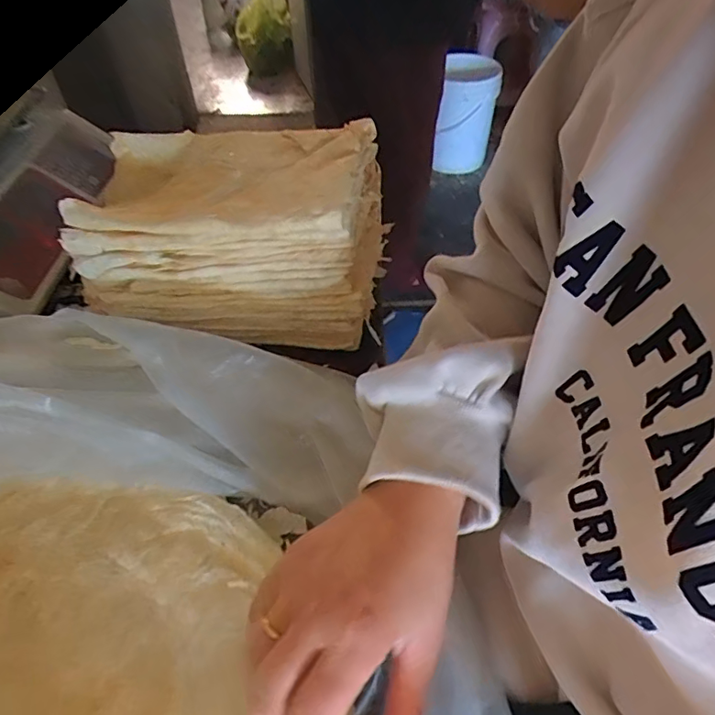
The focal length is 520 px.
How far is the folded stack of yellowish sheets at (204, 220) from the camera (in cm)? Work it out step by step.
Edges: (61, 230), (387, 230)
True span ≈ 32.5 cm
Apparent span = 387 - 61 = 326 px
Distance from the camera = focal length * true span / apparent span = 520 * 32.5 / 326 = 51.8 cm
